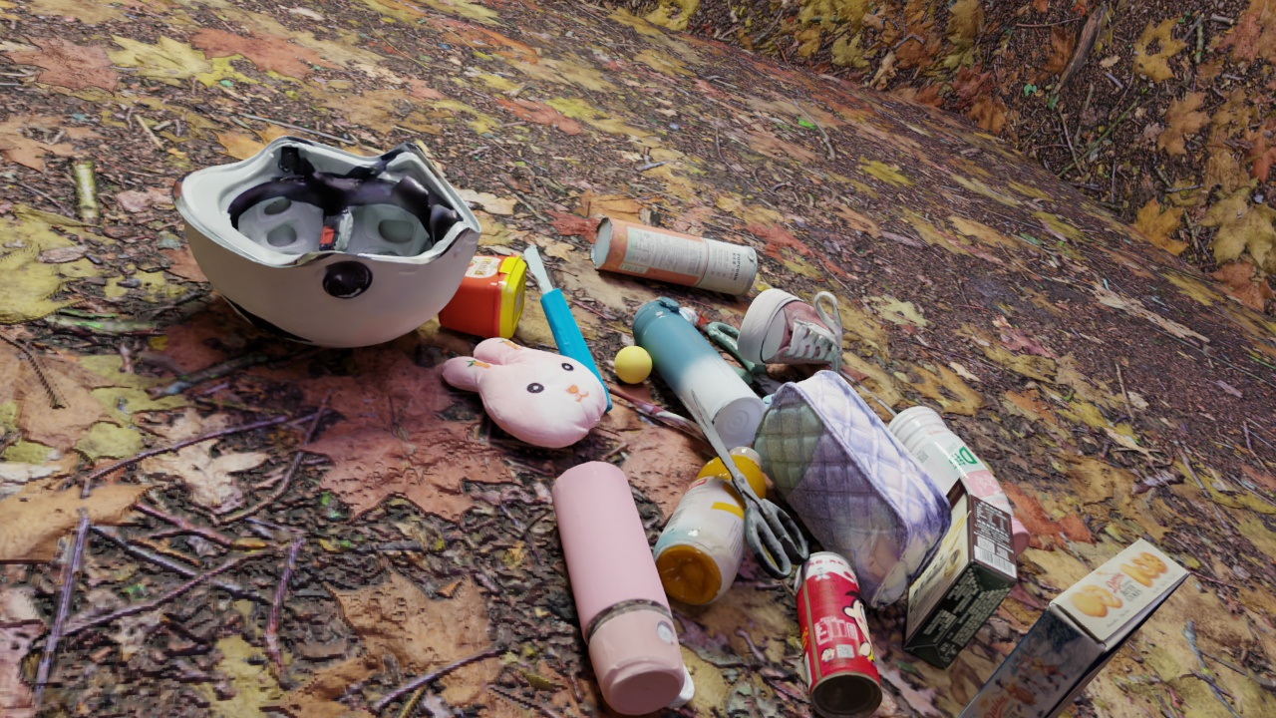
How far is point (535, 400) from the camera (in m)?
0.839
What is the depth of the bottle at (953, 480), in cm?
97.6
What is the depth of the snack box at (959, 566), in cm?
80.3
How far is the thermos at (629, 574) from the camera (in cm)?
68.8
